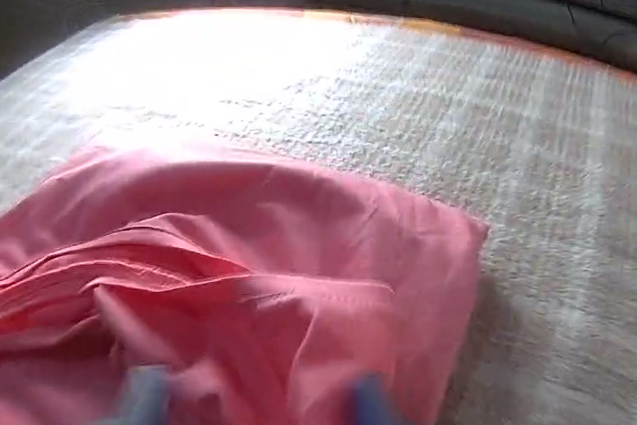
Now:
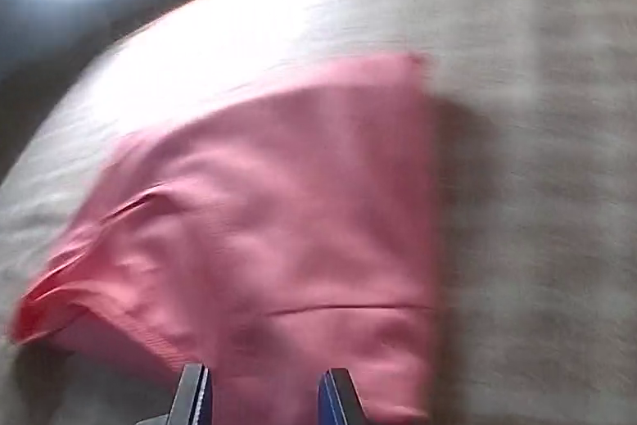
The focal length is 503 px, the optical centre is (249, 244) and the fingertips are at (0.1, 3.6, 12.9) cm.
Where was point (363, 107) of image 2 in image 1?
[399, 257]
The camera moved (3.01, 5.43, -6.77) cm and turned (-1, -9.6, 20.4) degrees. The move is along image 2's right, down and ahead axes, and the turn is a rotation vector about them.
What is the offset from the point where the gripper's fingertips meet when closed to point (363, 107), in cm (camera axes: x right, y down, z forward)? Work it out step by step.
In image 1: (399, 257)
Lens distortion: small
With the camera's turn undone = (399, 257) rotated by (1, 9.6, -20.4) degrees = (488, 177)
Shift in x = 488 - 363 = 125 px
Pixels from centre = 488 - 249 = 239 px
Depth = (focal length * move right - pixels from centre * move ahead) / shift = (503 * 3.01 - 239 * (-6.77)) / 125 = (1514.03 - (-1618.03)) / 125 = 3132.06 / 125 = 25.1 cm
Right of the camera ≈ 5.9 cm
Down from the camera ≈ -7.1 cm
From the fingertips = (right, down, depth) - fingertips = (5.9, -7.1, 25.1) - (0.1, 3.6, 12.9) = (5.8, -10.7, 12.2) cm
Is that point where the fingertips would close? no
